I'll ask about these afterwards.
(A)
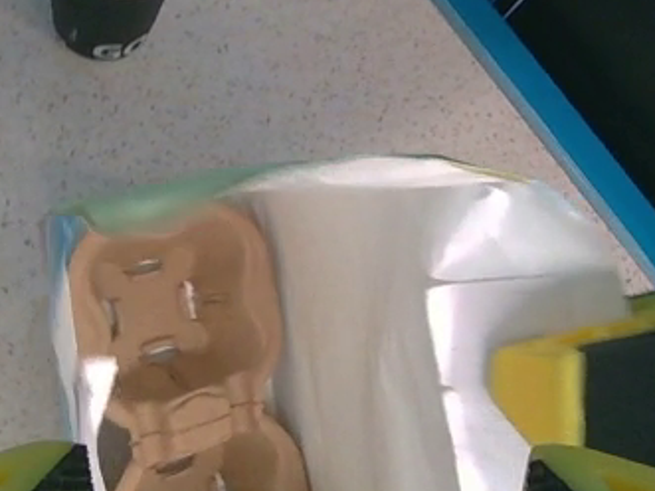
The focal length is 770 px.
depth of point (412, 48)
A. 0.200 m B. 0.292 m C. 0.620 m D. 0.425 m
C
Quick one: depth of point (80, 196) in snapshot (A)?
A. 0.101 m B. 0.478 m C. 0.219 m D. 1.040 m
B
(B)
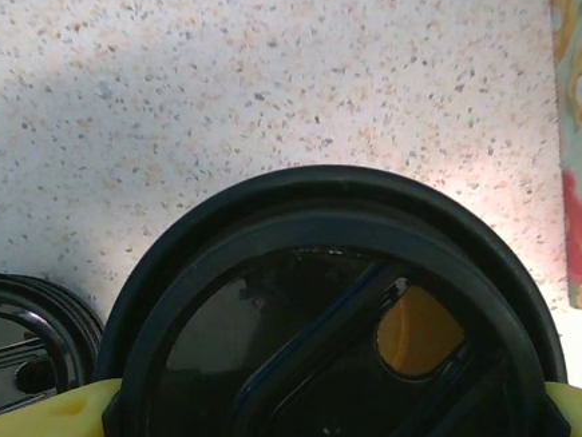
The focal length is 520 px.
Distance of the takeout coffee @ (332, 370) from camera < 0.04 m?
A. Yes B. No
B
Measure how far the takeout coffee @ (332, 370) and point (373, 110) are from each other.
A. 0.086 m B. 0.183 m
B
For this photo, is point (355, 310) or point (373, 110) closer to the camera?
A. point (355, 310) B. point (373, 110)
A
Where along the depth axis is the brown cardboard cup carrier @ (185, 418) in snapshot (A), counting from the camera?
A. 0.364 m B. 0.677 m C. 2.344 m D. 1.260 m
A
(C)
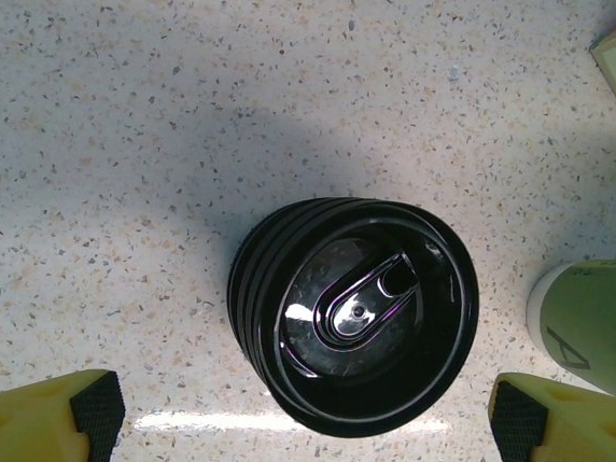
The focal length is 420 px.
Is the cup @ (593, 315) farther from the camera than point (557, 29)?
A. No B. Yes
A
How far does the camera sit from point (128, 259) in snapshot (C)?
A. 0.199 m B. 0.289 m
A
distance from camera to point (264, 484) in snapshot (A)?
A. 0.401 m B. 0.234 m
A
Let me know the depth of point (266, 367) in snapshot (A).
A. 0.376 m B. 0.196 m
A
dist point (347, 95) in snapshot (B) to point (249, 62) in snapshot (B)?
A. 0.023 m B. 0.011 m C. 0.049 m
C
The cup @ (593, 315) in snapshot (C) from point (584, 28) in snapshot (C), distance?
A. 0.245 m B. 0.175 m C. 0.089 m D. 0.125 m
B
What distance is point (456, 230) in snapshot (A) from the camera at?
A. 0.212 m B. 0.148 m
A
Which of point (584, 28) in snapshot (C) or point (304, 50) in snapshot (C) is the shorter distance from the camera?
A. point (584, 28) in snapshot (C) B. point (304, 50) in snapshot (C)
B
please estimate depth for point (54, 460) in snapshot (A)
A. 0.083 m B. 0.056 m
A
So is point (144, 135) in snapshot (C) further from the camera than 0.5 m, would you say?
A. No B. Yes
A
